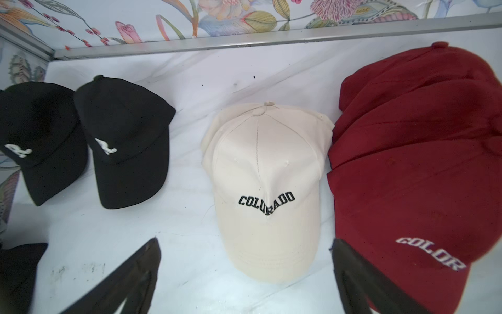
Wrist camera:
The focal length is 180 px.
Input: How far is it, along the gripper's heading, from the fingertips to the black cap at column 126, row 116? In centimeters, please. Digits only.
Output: 21.4
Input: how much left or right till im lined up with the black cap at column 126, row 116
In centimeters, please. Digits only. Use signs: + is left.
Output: 19.5
